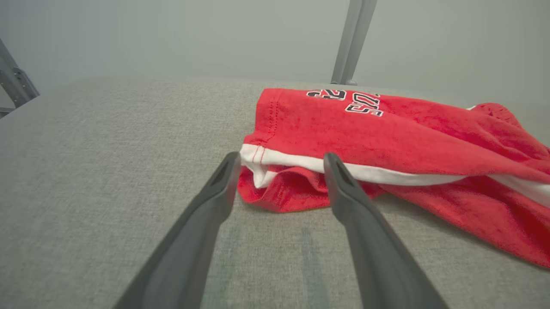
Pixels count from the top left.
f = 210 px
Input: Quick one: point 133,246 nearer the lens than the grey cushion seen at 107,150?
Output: Yes
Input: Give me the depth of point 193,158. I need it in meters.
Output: Estimated at 0.186 m.
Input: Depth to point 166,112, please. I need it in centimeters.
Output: 23.7 cm from the camera.
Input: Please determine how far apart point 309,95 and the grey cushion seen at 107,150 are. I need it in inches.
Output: About 7.4 in.
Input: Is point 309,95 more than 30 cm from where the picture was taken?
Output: No
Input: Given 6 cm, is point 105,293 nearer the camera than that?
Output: No
